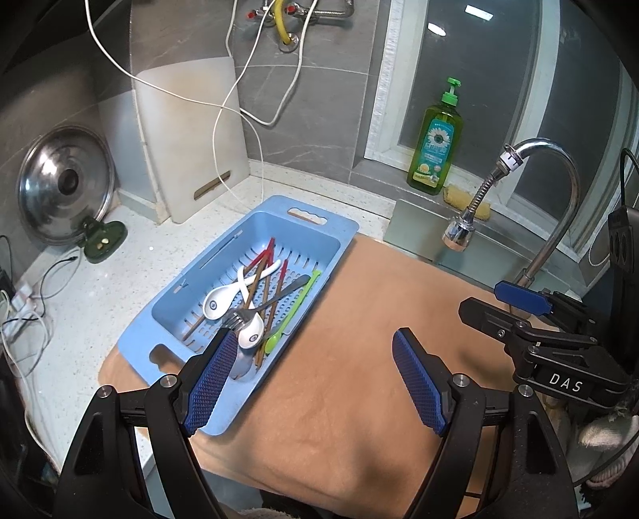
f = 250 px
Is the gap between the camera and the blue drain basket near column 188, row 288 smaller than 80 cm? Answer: Yes
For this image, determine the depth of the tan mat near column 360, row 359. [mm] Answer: Around 302 mm
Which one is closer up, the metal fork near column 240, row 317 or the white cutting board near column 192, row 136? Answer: The metal fork
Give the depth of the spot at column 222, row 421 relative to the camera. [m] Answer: Around 0.189 m
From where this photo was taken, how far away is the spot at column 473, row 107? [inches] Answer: Around 16.3 in
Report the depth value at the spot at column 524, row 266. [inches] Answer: Around 15.1 in
